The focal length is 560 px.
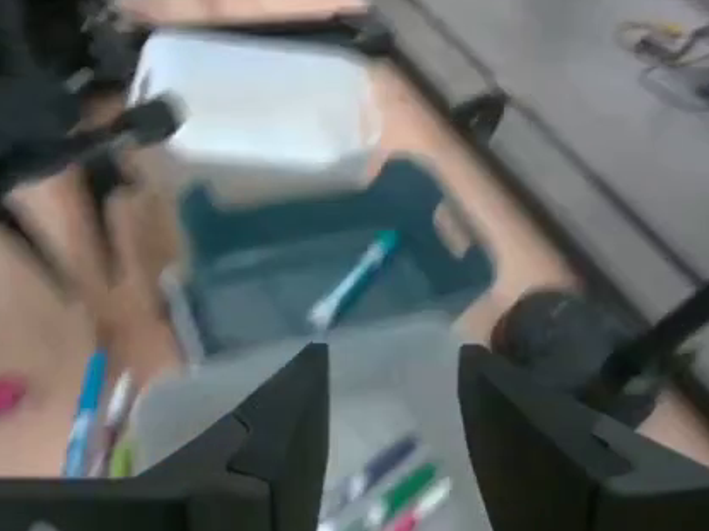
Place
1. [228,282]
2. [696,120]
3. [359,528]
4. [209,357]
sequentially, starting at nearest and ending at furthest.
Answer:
[359,528]
[209,357]
[228,282]
[696,120]

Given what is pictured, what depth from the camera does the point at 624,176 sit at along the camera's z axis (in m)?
2.211

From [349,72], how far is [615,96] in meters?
2.496

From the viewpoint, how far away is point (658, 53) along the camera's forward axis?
294.0cm

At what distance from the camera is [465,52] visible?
257.3 cm

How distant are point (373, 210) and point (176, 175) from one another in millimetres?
162

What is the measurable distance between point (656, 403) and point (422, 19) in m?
2.627

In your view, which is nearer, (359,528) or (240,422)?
(240,422)

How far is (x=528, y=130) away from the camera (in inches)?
89.58

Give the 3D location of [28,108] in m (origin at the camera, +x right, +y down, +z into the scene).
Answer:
(-0.163, -0.078, 0.271)

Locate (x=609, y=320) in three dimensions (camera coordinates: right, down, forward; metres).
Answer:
(0.202, 0.044, 0.444)

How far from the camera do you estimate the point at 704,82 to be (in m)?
2.782

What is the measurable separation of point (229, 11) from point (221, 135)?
0.796 ft

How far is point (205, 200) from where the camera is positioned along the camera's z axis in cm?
38.0

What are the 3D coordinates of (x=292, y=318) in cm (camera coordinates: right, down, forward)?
(-4.6, 4.0, 41.4)

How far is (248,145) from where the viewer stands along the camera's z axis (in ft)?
1.717

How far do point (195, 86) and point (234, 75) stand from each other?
38 millimetres

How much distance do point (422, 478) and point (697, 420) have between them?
24.0cm

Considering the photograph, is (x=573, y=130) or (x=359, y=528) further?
(x=573, y=130)

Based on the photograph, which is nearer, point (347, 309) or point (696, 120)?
point (347, 309)

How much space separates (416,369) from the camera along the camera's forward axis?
1.214 ft

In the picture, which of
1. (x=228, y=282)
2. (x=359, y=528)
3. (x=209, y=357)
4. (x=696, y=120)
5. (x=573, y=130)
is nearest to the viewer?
(x=359, y=528)

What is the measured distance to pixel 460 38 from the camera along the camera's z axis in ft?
8.689
